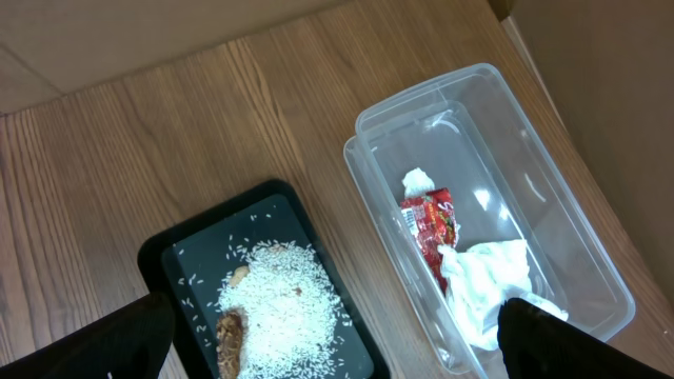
| the black tray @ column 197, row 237 depth along approach from fingertips (mm) | 270 |
| side offset from the fingertips to the black tray (mm; count right as positive) | -169 |
